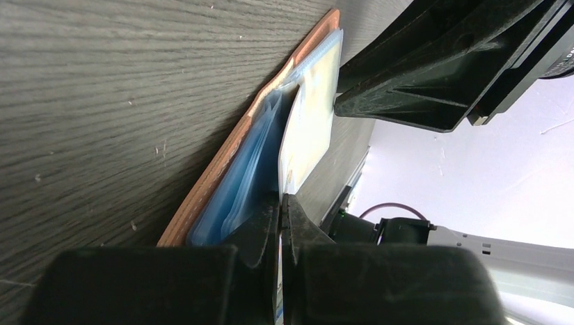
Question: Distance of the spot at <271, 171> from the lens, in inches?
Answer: 5.2 inches.

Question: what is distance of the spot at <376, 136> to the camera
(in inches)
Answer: 27.9 inches.

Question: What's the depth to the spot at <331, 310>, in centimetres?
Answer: 3.0 centimetres.

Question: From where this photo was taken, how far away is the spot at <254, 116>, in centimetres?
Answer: 11.7 centimetres.

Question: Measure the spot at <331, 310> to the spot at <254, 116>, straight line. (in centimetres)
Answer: 9.4 centimetres.

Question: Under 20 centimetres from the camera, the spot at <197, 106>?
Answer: Yes.

